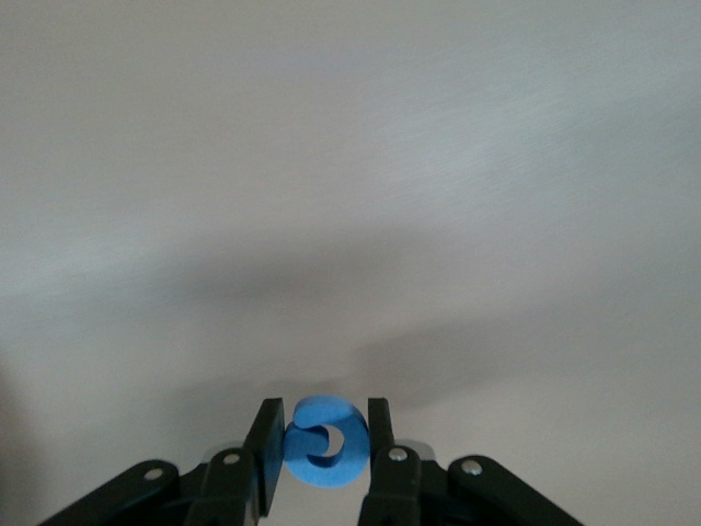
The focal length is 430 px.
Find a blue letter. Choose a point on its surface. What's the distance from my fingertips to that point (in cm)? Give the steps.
Where the fingertips would meet: pixel (324, 419), depth: about 16.4 cm
Blue letter: pixel (326, 444), depth: about 14.7 cm
Forward = object depth - fingertip depth = 14.7 - 16.4 = -1.7 cm
Right of the fingertips: about 0.2 cm
Down from the fingertips: about 0.3 cm
Distance = sqrt(forward^2 + right^2 + down^2) = sqrt((-1.7)^2 + 0.2^2 + 0.3^2) = 1.7 cm
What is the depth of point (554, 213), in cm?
18.6
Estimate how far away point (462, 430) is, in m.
0.198
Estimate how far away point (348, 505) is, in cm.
20.4
